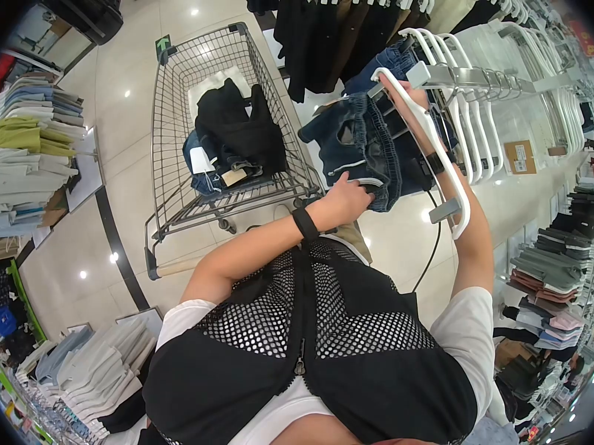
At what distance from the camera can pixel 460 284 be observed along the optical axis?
0.30 metres

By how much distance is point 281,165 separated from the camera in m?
0.82

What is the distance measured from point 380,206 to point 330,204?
0.12 m

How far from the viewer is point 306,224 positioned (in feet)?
1.31

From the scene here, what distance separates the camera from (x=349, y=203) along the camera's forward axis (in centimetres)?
42.0

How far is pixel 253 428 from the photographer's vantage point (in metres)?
0.13

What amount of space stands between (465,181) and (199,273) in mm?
492

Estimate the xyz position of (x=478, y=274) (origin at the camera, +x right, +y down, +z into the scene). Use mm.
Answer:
(301, 83, 282)

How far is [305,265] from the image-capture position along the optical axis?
0.38 meters

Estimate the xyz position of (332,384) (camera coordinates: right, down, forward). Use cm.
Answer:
(3.1, 14.6, 16.6)

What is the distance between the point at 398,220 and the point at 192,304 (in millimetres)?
1364

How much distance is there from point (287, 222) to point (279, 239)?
0.118 ft

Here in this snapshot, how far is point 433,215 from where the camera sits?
1.014 feet

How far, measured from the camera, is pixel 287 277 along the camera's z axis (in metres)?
0.35

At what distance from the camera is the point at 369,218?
1403 mm

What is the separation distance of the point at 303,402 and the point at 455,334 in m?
0.22

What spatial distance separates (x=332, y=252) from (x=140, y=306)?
1711mm

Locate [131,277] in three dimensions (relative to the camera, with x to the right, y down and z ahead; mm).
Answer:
(-1272, 406, 1376)
